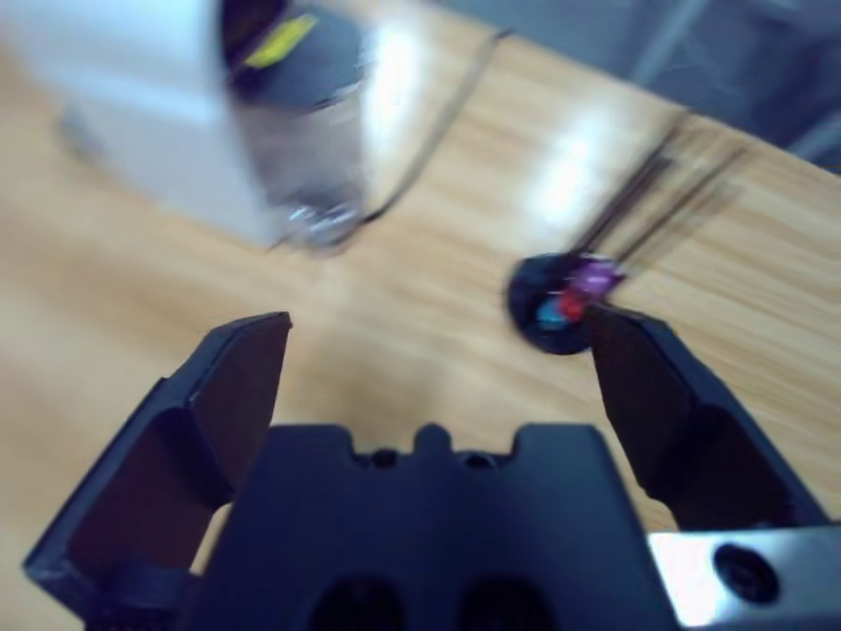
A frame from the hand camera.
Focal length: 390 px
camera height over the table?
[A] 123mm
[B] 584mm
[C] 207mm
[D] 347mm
[D]
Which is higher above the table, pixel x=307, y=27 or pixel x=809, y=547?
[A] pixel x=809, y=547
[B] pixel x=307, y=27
[A]
